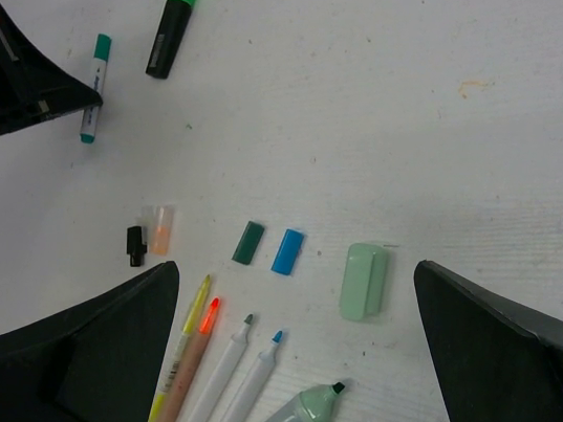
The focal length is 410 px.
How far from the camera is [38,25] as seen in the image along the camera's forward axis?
0.54 m

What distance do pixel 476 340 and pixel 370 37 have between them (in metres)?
0.24

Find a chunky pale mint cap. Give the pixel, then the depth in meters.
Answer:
[363, 281], 0.237 meters

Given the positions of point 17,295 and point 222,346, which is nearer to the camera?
point 222,346

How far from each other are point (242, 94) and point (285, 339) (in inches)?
7.64

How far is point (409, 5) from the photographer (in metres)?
0.28

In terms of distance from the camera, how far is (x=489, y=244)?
0.726 feet

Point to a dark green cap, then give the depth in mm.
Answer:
(248,242), 294 mm

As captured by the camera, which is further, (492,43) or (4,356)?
(492,43)

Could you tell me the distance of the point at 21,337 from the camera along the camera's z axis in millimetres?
83

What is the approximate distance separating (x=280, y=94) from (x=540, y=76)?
6.87 inches

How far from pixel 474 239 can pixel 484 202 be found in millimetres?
22

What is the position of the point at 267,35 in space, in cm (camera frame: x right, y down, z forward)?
(-1.1, -14.4, 33.6)

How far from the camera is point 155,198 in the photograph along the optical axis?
361 mm

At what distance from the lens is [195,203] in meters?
0.34

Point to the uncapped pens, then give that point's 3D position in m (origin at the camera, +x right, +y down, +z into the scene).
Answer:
[234,357], at (-0.032, 0.100, 0.282)

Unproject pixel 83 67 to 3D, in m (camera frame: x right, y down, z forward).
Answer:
(-0.222, -0.161, 0.467)

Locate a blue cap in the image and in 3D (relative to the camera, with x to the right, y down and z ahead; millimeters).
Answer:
(287, 251), at (4, 27, 276)

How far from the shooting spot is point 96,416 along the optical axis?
91 millimetres

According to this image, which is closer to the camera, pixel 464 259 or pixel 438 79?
pixel 464 259

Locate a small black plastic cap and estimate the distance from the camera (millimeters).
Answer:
[135, 245], 346 millimeters

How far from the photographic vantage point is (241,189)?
1.037 ft

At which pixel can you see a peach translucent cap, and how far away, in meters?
(160, 229), 0.344 meters
